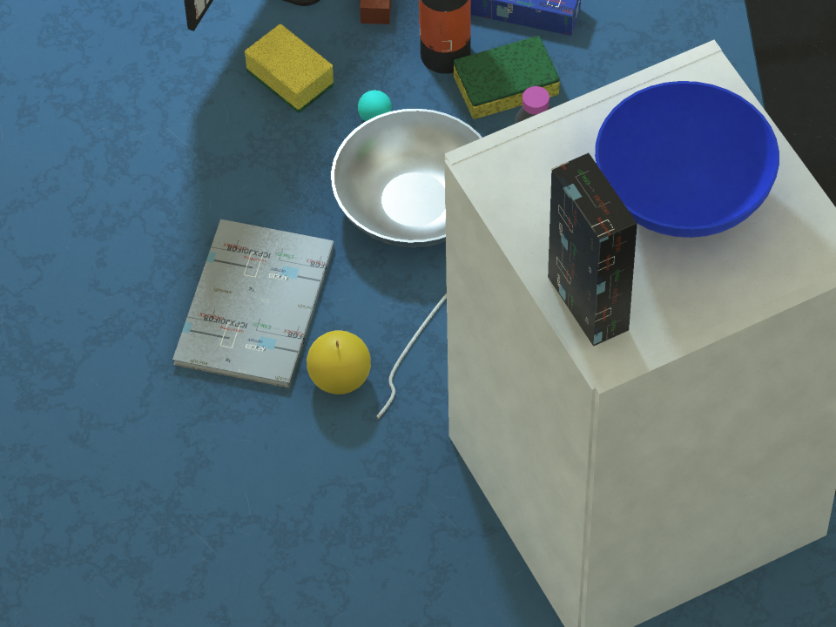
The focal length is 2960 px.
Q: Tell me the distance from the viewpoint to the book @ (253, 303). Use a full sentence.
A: Relative to the camera, the book @ (253, 303) sits at a depth of 3.31 m.
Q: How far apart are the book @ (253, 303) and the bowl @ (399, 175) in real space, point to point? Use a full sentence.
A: Measured in 3D, the distance from the book @ (253, 303) to the bowl @ (399, 175) is 0.24 m.
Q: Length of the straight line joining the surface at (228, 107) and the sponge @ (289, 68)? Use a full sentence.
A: The actual distance between the surface at (228, 107) and the sponge @ (289, 68) is close to 0.09 m.
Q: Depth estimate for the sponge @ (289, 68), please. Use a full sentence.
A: The sponge @ (289, 68) appears at a camera distance of 3.46 m.
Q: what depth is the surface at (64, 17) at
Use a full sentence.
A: Relative to the camera, the surface at (64, 17) sits at a depth of 3.56 m.
